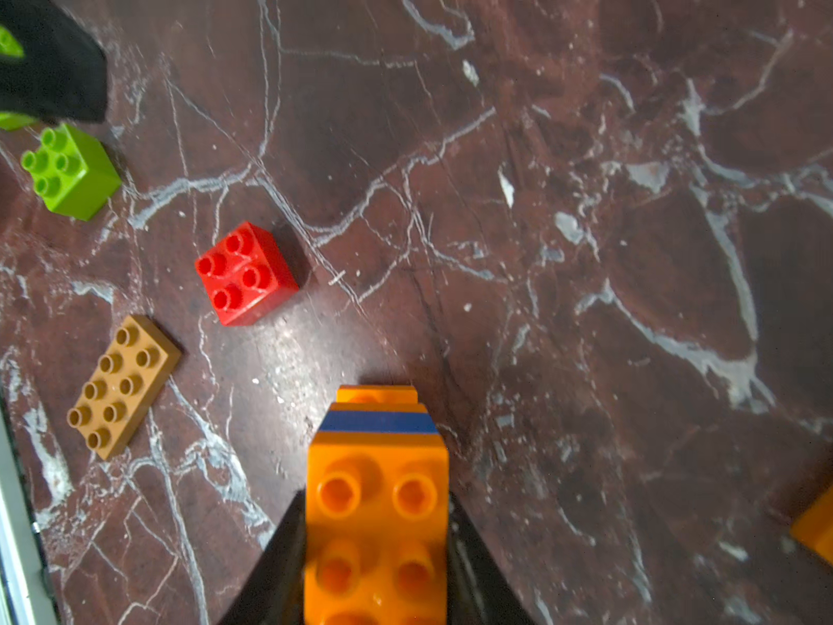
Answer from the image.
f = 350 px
If you read the image row by row starting at the bottom edge, which of the lime square brick at (77, 180) or the orange brick at (136, 363) comes up first?
Answer:
the orange brick
Would the lime square brick at (77, 180) appear on the right or left if this photo were shown mirrored?
Answer:
right
